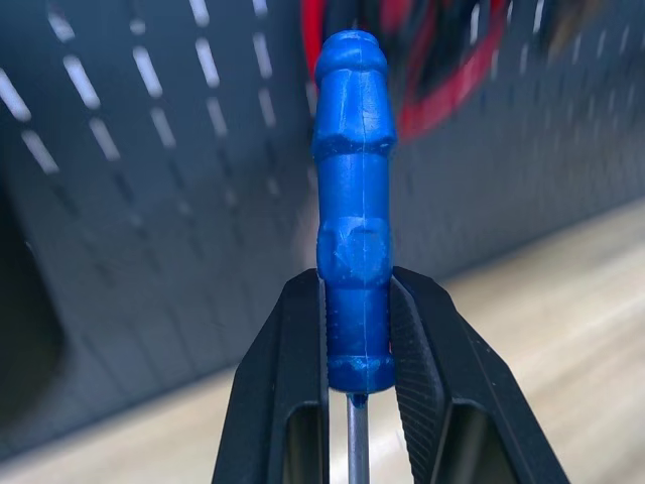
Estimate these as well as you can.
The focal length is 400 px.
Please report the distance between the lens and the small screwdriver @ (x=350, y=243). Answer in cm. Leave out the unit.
9.2
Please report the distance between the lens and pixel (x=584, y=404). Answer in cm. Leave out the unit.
29.4
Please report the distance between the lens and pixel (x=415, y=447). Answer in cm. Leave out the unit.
7.1
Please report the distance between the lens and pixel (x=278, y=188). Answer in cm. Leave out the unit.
21.4
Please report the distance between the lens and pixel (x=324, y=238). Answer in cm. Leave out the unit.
9.6
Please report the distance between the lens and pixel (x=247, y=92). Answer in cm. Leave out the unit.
17.5
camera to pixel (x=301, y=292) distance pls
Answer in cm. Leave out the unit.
8.4
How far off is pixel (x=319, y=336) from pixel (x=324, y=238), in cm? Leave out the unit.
3.2
